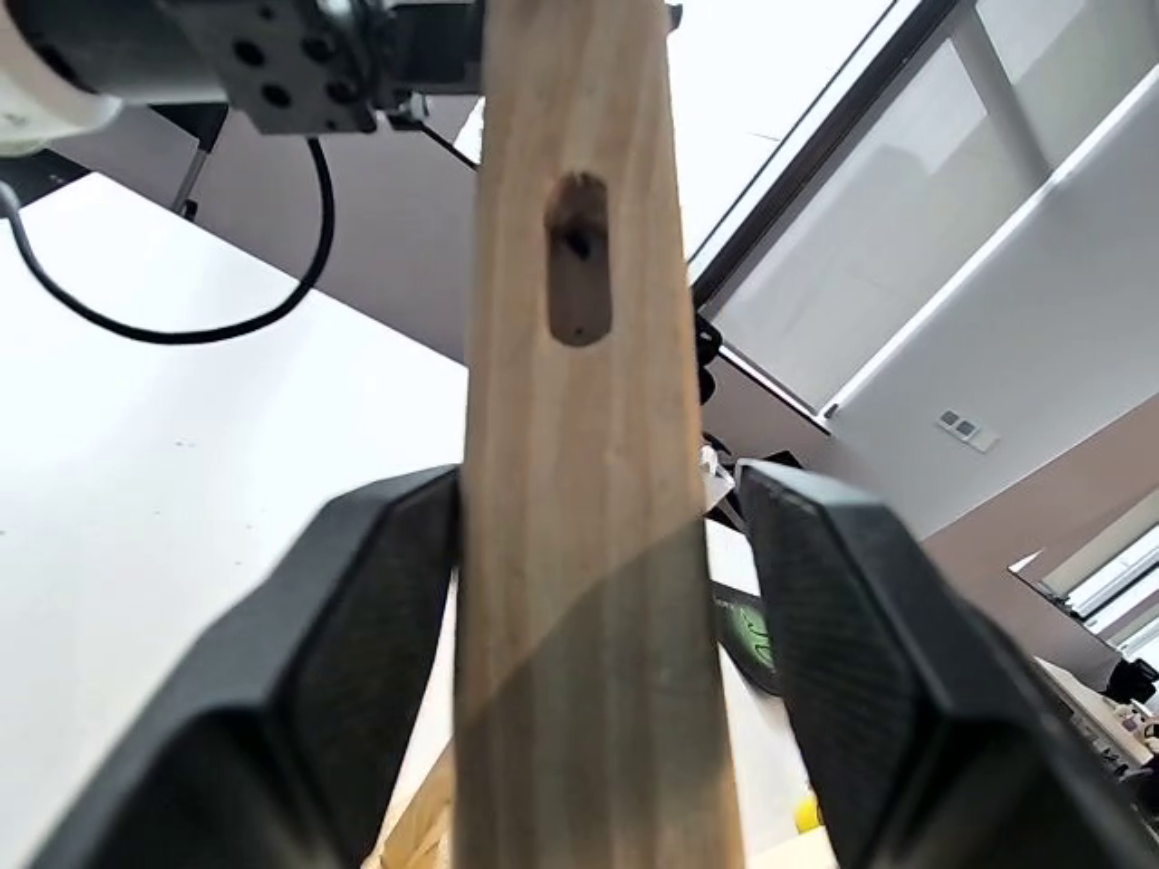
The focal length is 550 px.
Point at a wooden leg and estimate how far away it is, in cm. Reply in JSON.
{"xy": [593, 759], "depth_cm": 7.9}
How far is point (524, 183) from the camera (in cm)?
10.3
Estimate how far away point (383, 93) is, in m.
0.180
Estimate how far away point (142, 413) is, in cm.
43.1
